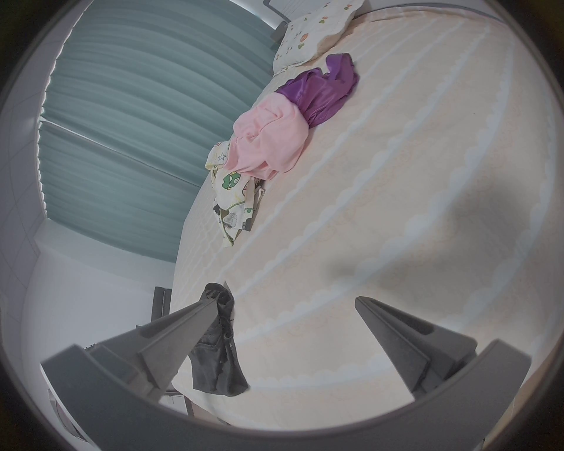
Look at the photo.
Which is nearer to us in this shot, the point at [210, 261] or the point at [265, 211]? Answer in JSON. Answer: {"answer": "point at [265, 211]"}
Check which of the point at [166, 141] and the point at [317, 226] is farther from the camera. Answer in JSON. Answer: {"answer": "point at [166, 141]"}
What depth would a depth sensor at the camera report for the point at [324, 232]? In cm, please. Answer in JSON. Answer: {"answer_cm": 17.1}
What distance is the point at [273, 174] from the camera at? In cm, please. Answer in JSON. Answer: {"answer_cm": 29.8}
